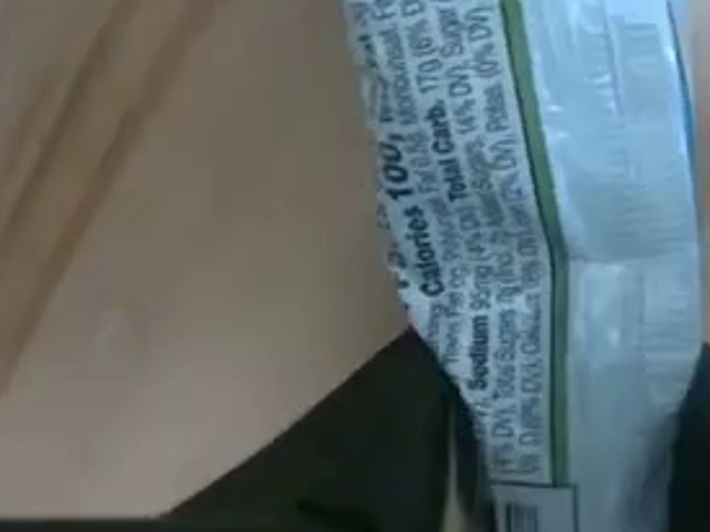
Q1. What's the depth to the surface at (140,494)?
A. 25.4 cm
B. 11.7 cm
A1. B

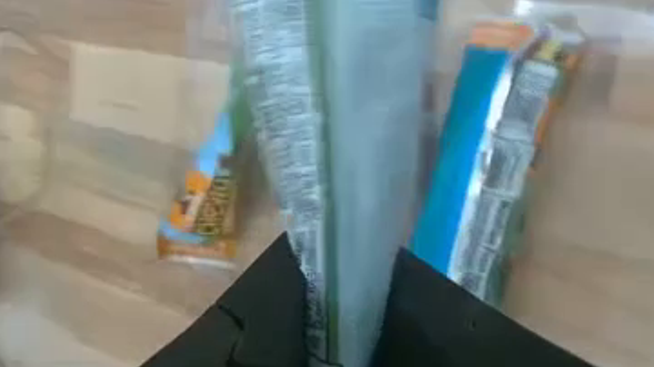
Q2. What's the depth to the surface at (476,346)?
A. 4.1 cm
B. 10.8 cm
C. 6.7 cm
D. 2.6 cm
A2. C

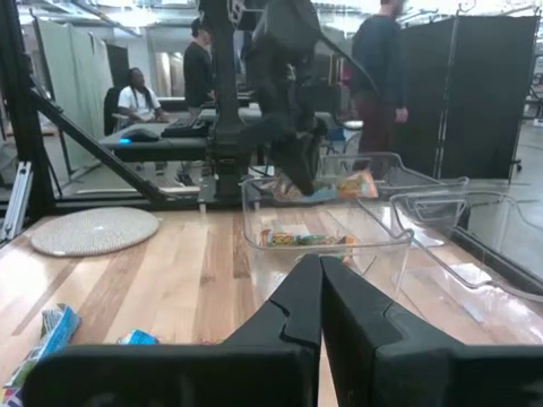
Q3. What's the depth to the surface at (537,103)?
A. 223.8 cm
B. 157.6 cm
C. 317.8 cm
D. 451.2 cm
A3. D

